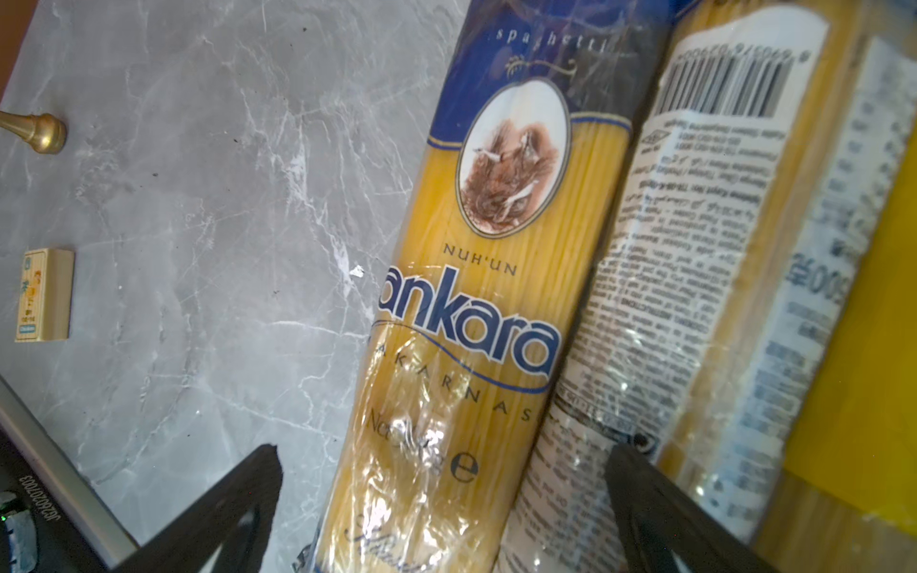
Prompt: Moving sideways at a steady speed, the navy-topped bag at (696, 223) would exit the picture slowest by heading which way, left or right?
Response: left

Prompt: Which way should the camera pan to bring the navy-topped bag at (696, 223) to the middle of the frame: left or right?
Response: right

